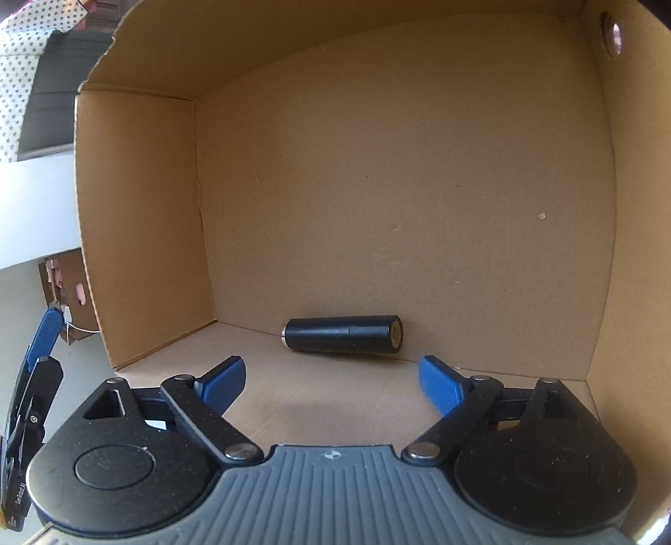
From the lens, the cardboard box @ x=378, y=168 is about 0.160 m away.
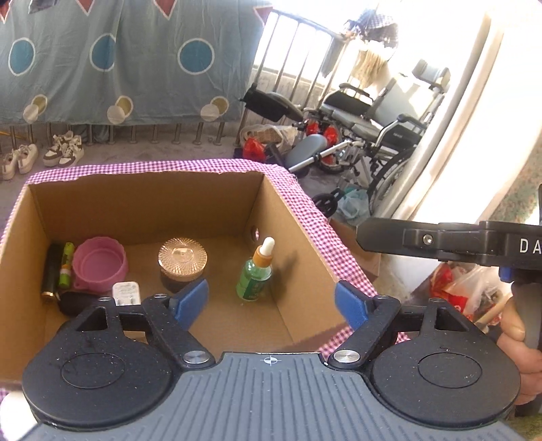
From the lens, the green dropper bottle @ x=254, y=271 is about 0.275 m away.
